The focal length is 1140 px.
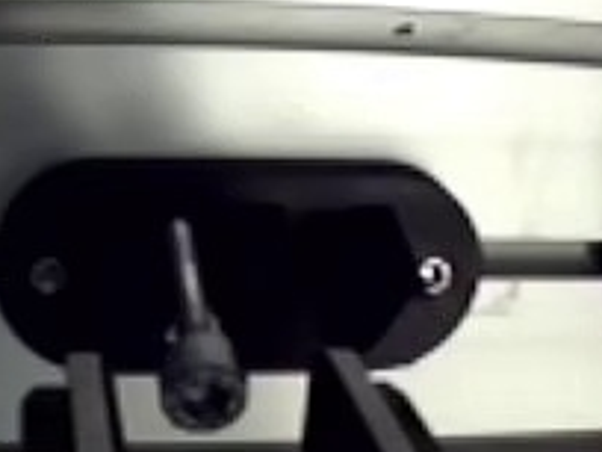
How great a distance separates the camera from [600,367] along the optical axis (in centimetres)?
27.3

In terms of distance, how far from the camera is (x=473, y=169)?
0.813 ft

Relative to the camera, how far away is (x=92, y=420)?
0.496 feet

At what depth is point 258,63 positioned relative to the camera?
0.753ft

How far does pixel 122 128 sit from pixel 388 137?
5.6 cm

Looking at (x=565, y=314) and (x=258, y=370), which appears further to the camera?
(x=565, y=314)

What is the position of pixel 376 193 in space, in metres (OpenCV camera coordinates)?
(0.016, -0.007, 0.236)

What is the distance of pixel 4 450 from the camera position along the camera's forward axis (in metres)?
0.250

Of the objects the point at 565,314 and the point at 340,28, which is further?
the point at 565,314

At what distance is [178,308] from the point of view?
203 mm

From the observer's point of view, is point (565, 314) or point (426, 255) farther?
point (565, 314)

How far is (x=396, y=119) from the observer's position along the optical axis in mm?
240

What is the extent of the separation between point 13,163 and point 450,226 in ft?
0.305

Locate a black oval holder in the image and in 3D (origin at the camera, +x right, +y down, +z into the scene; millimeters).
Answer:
[367,270], at (14, 9, 232)

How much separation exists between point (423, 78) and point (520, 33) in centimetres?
2.7

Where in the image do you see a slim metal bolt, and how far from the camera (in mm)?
[193,329], 195 mm

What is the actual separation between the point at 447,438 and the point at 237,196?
8.8 cm

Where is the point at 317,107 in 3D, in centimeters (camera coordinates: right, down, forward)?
(0.4, -2.4, 23.6)

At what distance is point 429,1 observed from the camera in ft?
0.763
